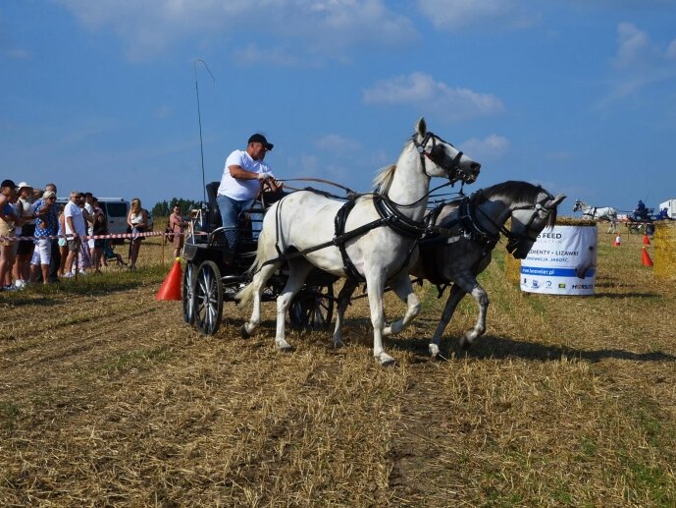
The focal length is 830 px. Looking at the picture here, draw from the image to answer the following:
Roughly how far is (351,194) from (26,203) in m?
9.13

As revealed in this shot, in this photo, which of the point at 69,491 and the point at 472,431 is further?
the point at 472,431

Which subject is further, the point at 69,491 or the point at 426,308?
the point at 426,308

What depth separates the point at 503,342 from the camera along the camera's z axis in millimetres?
10124

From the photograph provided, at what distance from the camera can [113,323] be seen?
11.3m

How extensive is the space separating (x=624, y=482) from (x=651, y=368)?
4.16 meters

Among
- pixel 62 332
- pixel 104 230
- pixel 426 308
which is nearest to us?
pixel 62 332

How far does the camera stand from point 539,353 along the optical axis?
30.6 feet

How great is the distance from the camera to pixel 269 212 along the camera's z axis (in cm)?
944

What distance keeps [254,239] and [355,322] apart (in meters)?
2.44

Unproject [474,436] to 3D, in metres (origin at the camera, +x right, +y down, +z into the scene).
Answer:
(0.93, 1.25, 5.68)

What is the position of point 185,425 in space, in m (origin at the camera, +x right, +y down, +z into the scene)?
(-1.05, 1.19, 5.78)

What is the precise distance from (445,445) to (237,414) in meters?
1.58

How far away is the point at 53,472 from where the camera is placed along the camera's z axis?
185 inches

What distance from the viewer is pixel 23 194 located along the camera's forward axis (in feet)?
52.7

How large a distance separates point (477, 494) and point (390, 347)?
16.2ft

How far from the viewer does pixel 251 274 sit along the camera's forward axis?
31.9 feet

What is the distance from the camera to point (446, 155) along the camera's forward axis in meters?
7.94

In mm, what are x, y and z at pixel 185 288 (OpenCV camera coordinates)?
(-1962, 443, 10751)

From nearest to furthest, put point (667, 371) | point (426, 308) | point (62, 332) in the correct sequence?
point (667, 371), point (62, 332), point (426, 308)

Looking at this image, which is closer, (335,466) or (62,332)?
(335,466)

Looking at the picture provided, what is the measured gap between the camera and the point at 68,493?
14.5ft

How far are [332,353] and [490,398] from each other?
8.23ft
